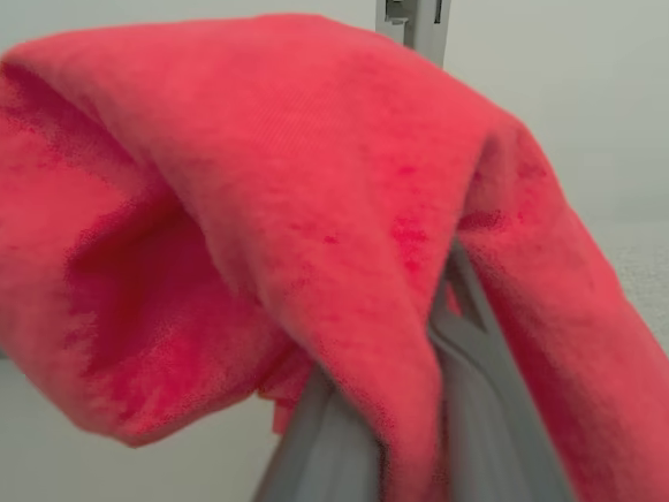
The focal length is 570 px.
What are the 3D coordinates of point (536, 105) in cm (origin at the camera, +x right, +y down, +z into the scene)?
(25.0, -18.0, 66.9)

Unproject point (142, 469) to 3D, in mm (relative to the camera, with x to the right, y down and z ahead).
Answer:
(-217, 248, 696)

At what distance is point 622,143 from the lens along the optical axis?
707 mm

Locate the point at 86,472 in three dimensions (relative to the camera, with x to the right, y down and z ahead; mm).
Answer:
(-278, 250, 694)

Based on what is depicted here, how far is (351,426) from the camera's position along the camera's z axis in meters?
0.071

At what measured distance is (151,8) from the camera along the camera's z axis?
0.572 m

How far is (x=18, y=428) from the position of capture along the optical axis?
0.744 m

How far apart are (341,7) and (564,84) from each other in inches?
11.38

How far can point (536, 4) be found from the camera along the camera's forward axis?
1.960 feet

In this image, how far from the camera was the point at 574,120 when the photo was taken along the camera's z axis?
68.3cm

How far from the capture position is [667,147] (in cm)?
71.4

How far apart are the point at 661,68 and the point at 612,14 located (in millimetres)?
105

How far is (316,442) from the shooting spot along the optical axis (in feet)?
0.226

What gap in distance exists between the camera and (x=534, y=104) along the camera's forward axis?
66.6 cm
